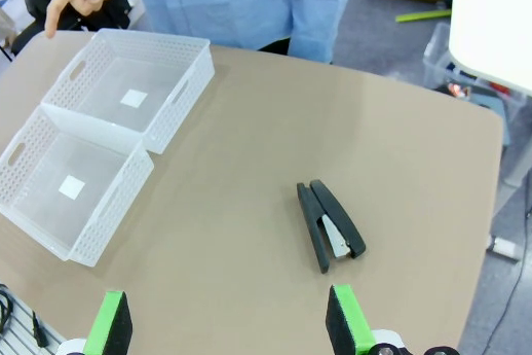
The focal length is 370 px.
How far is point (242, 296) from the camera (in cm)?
47.0
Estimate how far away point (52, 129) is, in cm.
69.6
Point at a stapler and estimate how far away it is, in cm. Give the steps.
Position in the image: (321, 209)
Edge pixels: (308, 229), (348, 216)
Size in the image = √((348 - 308)² + (229 - 216)²) = 42 px
Physical size ≈ 5.4 cm
Depth = focal length · physical size / size in the image = 370 · 5.4 / 42 = 47.6 cm
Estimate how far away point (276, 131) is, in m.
0.57
